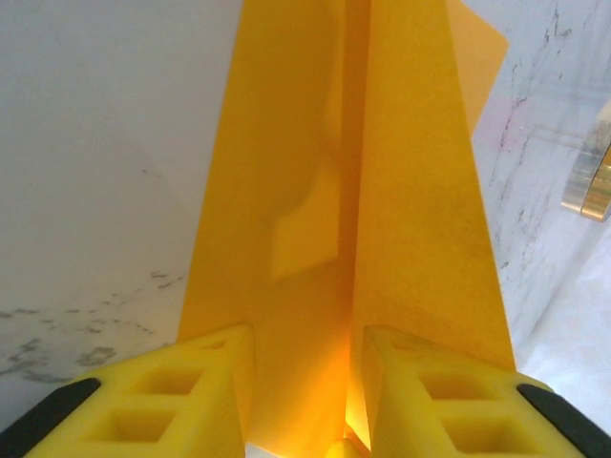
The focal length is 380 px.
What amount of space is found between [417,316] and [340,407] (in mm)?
62

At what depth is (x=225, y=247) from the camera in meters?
0.074

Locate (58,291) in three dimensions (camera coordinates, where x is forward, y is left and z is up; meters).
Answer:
(0.056, 0.037, -0.010)

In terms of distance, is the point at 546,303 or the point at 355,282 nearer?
the point at 355,282

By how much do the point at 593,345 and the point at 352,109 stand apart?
2.293 ft

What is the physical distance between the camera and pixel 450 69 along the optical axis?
0.250 ft

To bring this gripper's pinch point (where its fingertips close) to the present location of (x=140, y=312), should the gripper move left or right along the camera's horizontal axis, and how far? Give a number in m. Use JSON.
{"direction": "left", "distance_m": 0.031}

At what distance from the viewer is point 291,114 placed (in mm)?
71

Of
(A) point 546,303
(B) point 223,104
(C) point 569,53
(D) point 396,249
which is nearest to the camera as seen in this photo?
(B) point 223,104

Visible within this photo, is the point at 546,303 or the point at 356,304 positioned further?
the point at 546,303

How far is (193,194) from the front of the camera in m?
0.065

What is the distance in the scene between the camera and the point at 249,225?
0.246 feet

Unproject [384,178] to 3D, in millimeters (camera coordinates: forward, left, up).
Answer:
(87, -19, 11)

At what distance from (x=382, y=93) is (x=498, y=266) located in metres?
0.203

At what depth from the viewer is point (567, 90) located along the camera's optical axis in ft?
0.615

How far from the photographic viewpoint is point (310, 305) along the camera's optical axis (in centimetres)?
9.7

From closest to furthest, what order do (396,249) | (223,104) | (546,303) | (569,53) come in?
(223,104) < (396,249) < (569,53) < (546,303)

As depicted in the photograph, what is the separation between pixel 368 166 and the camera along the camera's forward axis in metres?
0.088

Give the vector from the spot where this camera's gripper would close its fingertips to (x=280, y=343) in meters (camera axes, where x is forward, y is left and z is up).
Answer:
(0.001, 0.007, 0.000)

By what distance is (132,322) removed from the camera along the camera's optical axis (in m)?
0.067

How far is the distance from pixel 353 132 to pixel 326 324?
0.054 m

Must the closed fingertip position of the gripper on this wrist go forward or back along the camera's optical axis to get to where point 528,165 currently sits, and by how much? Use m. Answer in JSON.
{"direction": "forward", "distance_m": 0.100}

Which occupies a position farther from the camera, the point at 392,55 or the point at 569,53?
the point at 569,53

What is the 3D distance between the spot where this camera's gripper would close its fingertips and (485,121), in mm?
102

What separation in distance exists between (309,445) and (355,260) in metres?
0.072

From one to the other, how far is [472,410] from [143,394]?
0.171 ft

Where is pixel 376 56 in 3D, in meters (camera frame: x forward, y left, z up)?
(0.078, -0.015, 0.036)
